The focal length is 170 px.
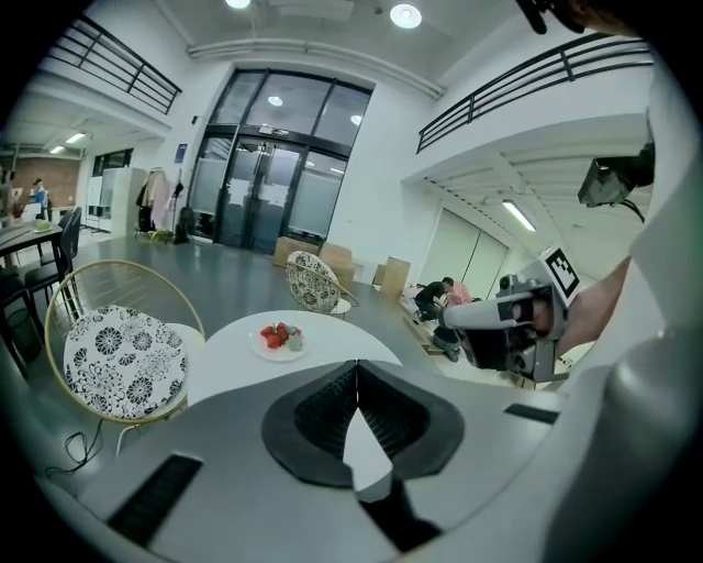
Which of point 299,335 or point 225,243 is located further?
point 225,243

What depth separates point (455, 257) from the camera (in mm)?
4009

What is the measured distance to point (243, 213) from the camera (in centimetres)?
304.7

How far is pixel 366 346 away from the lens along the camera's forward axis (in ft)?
1.515

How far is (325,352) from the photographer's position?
39.4 cm

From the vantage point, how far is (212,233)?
301.9 cm

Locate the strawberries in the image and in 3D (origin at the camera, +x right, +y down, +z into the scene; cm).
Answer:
(275, 331), at (-18.7, 11.9, 36.9)

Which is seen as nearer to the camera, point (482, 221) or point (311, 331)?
point (311, 331)

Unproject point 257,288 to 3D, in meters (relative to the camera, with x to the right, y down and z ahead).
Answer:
(-1.308, 0.089, 2.090)

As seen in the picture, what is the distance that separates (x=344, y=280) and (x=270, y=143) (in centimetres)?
327.7

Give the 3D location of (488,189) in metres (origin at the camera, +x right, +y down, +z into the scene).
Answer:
(2.485, -1.706, 2.326)

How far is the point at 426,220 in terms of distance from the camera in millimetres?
3525

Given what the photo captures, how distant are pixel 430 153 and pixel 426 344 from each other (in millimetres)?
3133

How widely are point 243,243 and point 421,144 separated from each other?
438.9cm

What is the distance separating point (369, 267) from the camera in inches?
140.38

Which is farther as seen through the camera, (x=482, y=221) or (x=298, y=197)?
(x=482, y=221)

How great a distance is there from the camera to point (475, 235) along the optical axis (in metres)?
3.918

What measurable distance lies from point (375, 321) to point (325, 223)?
7.642 feet
